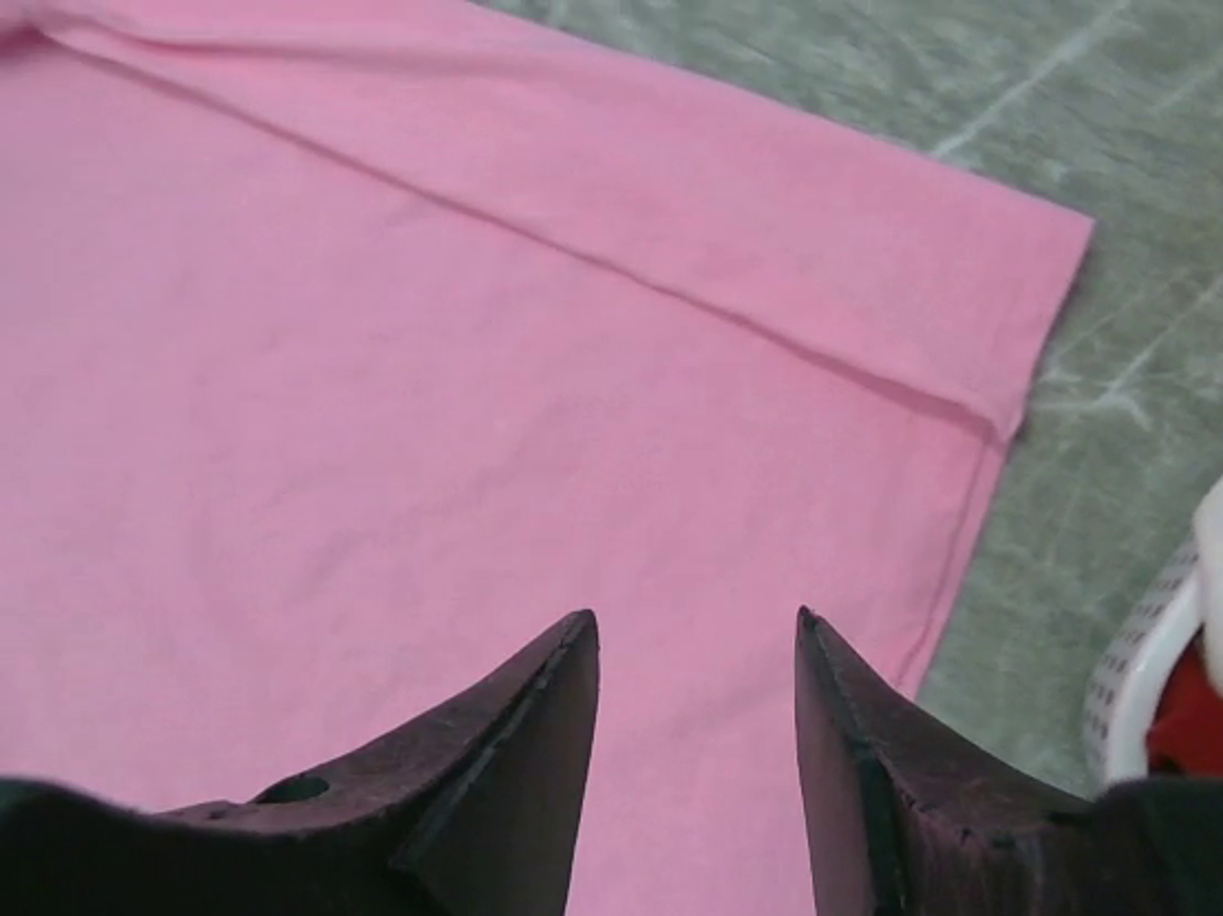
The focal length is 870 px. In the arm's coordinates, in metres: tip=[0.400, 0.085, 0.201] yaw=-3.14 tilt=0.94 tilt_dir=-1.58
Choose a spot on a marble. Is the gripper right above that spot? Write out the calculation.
Marble: at (1204, 126)
Going straight down, the gripper lands at: (710, 606)
Gap right in the image ≈ 0.200 m
Gap up in the image ≈ 0.196 m
Image right, in the arm's axes = (cos(yaw), sin(yaw)) = (cos(-3.14), sin(-3.14)) = (-1.000, -0.002)
Image up, in the arm's axes = (-sin(yaw), cos(yaw)) = (0.002, -1.000)
Move = gap right * image right + gap up * image up = 0.200 * (-1.000, -0.002) + 0.196 * (0.002, -1.000) = (-0.200, -0.196) m
Goal = tip + move = (0.400, 0.085) + (-0.200, -0.196) = (0.200, -0.111) m
Length of the move = sqrt((-0.200)^2 + (-0.196)^2) = 0.280 m
Lined up (within 0.02 m)? 0.280 >= 0.02, so no
